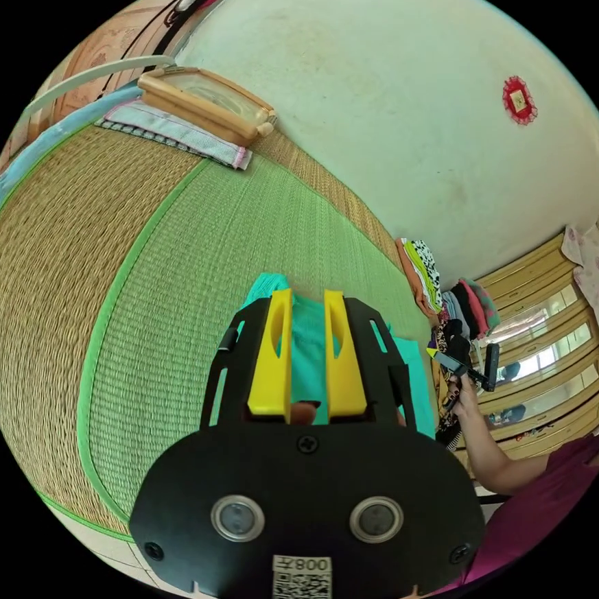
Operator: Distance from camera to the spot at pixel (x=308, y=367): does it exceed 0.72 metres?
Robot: No.
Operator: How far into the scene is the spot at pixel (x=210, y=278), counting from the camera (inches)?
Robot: 10.2 inches.
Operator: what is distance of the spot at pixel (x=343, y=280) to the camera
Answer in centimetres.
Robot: 50.7 centimetres.
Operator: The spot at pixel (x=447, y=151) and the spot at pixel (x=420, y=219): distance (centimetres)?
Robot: 45.9 centimetres.
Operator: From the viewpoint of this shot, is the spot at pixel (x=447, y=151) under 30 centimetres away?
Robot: No.
